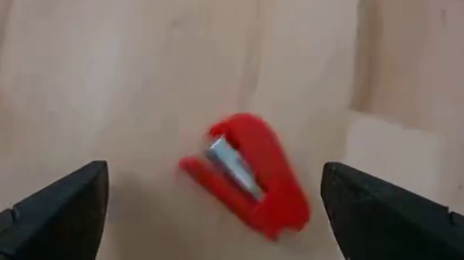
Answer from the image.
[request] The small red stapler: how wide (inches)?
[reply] ~1.0 inches
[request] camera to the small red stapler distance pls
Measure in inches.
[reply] ~4.6 inches
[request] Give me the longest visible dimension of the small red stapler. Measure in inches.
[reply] ~1.6 inches
